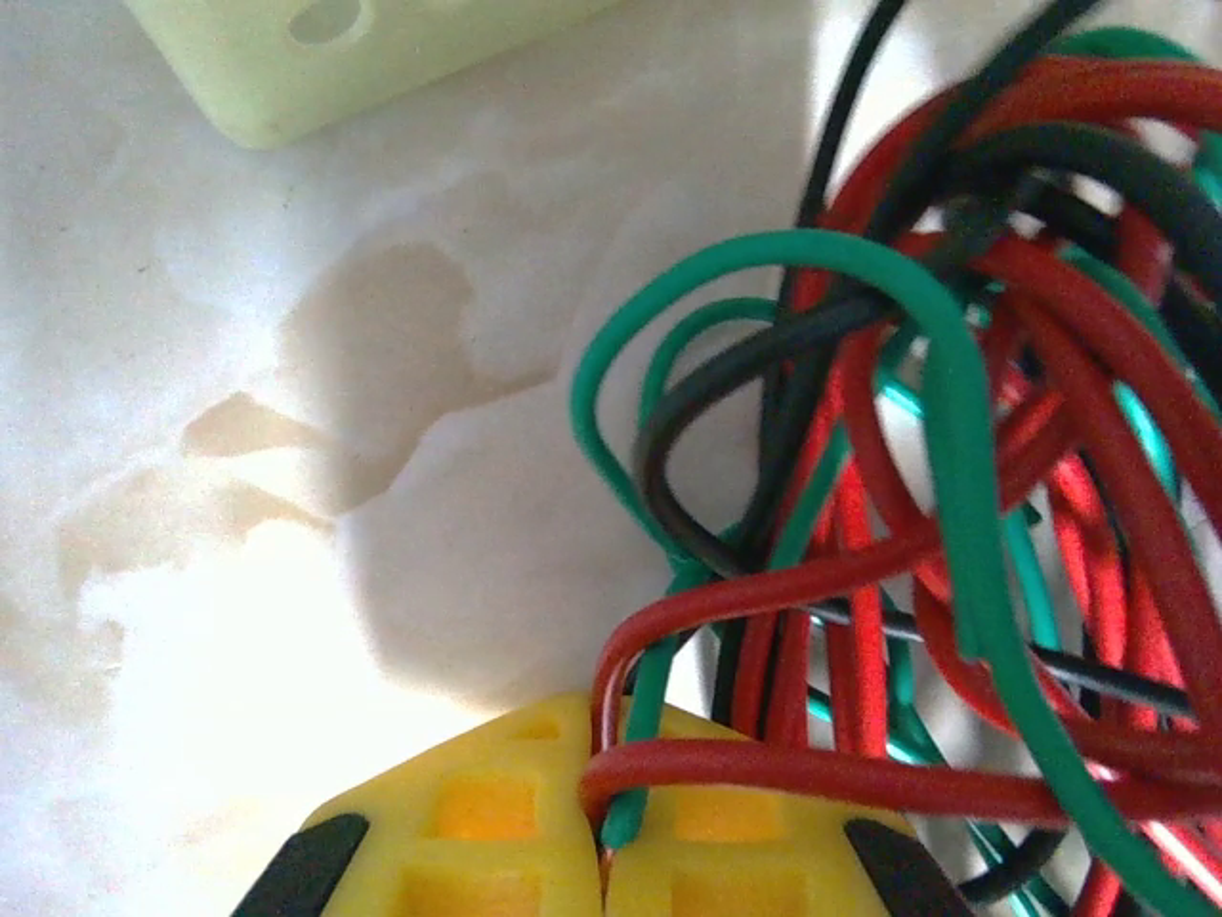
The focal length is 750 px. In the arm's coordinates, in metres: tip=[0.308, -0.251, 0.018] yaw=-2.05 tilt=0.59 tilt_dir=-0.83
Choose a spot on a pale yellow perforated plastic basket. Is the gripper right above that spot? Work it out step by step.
Pale yellow perforated plastic basket: pixel (273, 67)
Going straight down, the gripper lands at: (596, 729)
Offset right in the image ≈ -0.040 m
Offset up in the image ≈ 0.074 m
Image right, in the arm's axes = (cos(yaw), sin(yaw)) = (cos(-2.05), sin(-2.05)) = (-0.461, -0.887)
Image up, in the arm's axes = (-sin(yaw), cos(yaw)) = (0.887, -0.461)
Move = offset right × image right + offset up × image up = -0.040 × (-0.461, -0.887) + 0.074 × (0.887, -0.461) = (0.084, 0.001) m
Target = tip + move = (0.308, -0.251) + (0.084, 0.001) = (0.392, -0.250) m
Length of the move = √(0.084² + 0.001²) = 0.084 m
Lined up (within 0.02 m)? 0.084 ≥ 0.02, so no
